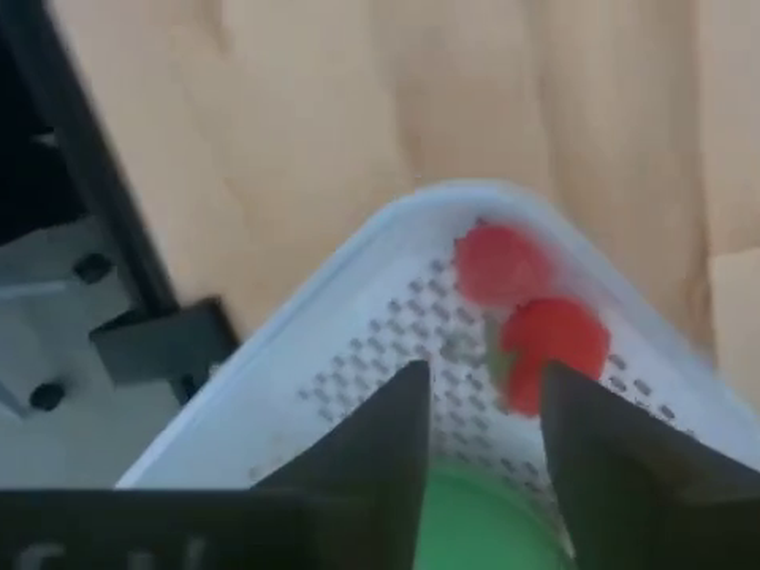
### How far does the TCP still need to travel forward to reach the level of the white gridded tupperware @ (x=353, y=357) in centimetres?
7.8

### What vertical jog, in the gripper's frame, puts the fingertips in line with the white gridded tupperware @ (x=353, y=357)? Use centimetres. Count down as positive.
3.7

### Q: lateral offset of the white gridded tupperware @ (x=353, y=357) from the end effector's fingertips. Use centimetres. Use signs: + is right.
-4.4

